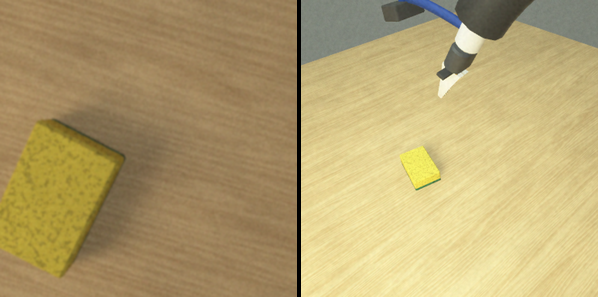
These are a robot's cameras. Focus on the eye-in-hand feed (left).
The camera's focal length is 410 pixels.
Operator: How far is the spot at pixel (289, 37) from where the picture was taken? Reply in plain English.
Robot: Its depth is about 252 millimetres.
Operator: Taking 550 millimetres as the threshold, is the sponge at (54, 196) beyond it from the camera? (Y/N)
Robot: N
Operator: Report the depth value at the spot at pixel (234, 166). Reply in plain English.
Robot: About 264 millimetres.
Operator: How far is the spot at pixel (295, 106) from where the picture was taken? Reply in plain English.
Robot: Depth: 255 millimetres.
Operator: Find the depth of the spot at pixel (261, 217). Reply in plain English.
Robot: 265 millimetres from the camera.
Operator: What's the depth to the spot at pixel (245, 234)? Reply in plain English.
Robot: It's about 268 millimetres away.
